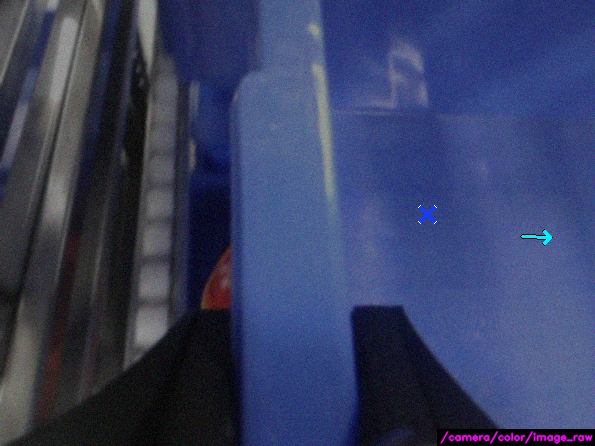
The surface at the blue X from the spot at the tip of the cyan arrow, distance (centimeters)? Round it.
~8 centimeters

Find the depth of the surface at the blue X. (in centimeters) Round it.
~29 centimeters

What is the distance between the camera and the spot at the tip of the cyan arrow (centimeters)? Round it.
~30 centimeters

